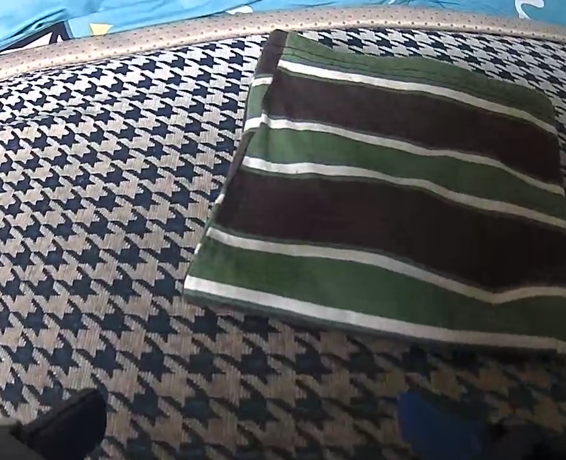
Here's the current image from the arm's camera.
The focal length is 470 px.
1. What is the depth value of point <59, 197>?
0.288 meters.
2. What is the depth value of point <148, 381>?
0.202 meters.
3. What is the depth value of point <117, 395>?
0.196 meters.
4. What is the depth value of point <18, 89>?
0.383 meters.
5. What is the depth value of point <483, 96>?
0.267 meters.
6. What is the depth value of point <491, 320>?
0.198 meters.
